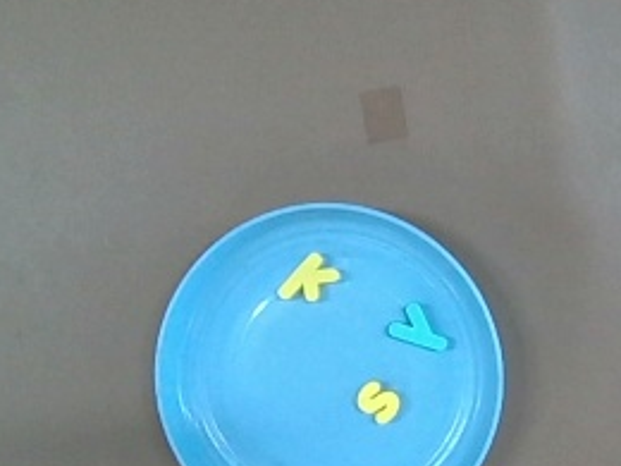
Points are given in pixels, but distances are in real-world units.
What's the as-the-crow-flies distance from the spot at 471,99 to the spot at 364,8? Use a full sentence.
Measured point to point, the spot at 471,99 and the spot at 364,8 are 80 millimetres apart.
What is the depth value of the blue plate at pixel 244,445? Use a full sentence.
Measured from the camera, the blue plate at pixel 244,445 is 545 millimetres away.
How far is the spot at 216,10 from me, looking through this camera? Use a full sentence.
The distance between the lens and the spot at 216,10 is 562 millimetres.
